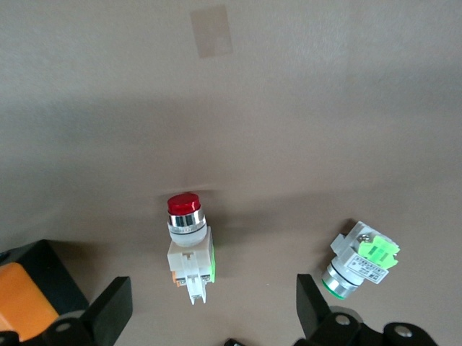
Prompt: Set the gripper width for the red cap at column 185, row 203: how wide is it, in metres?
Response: 0.022 metres.

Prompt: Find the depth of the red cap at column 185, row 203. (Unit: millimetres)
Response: 198 millimetres.

